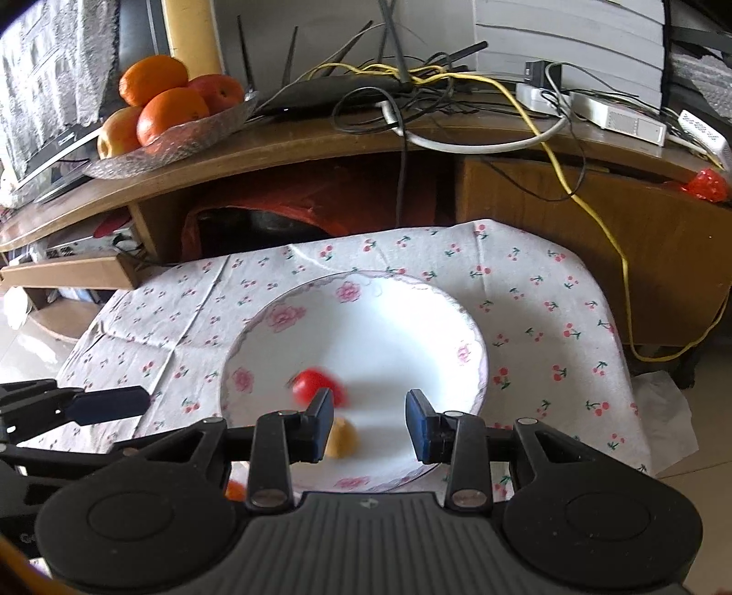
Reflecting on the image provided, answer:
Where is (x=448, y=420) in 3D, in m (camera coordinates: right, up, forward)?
(0.025, -0.032, 0.102)

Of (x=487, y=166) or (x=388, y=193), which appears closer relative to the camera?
(x=487, y=166)

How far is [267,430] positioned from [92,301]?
2.676ft

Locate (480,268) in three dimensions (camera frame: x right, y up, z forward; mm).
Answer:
(104, 45, 302)

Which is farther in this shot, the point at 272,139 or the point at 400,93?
the point at 400,93

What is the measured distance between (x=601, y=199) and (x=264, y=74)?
590 mm

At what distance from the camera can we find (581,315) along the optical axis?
0.252 metres

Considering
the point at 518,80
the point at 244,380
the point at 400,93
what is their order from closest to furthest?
the point at 244,380
the point at 400,93
the point at 518,80

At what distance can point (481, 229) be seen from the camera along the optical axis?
1.016 feet

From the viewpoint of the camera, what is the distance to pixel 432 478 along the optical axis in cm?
19.1

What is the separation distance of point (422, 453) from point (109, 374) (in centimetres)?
34.4

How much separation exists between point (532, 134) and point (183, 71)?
414 mm

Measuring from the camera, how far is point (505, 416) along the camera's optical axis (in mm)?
210

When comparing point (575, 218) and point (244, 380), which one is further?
point (575, 218)

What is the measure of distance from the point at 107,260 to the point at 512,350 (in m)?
0.484

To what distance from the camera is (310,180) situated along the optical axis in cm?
40.5

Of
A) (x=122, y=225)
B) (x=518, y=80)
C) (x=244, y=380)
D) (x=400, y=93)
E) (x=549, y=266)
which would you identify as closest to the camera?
(x=244, y=380)

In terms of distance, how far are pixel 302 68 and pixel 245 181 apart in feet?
0.869

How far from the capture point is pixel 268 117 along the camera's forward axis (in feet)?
1.264

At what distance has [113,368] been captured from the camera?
0.940 ft

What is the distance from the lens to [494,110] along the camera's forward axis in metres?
0.327

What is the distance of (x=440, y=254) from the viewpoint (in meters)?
0.314

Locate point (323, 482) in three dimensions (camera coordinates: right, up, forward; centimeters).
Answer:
(-2.6, -9.5, 18.0)
